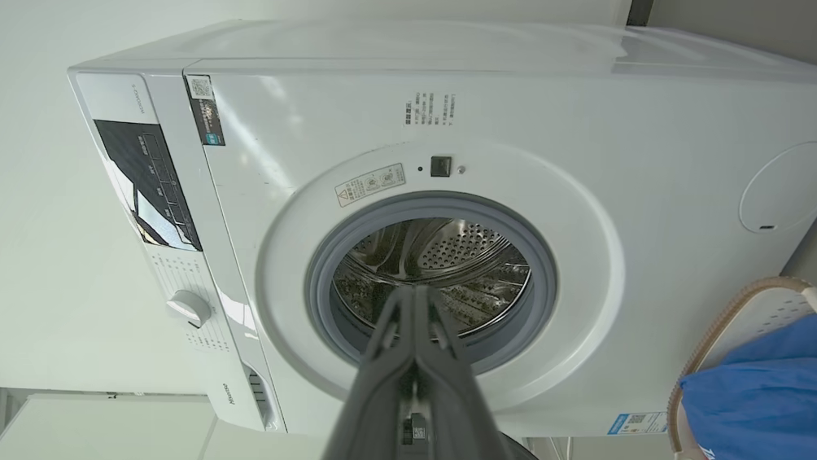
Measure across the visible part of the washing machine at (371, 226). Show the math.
Physical size ≈ 80.7 cm
Endpoints: (131, 224), (804, 232)
Apparent size = √((804 - 131)² + (232 - 224)²) = 673 px
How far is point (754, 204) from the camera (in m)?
0.442
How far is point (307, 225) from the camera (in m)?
0.470
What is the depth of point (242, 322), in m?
0.547
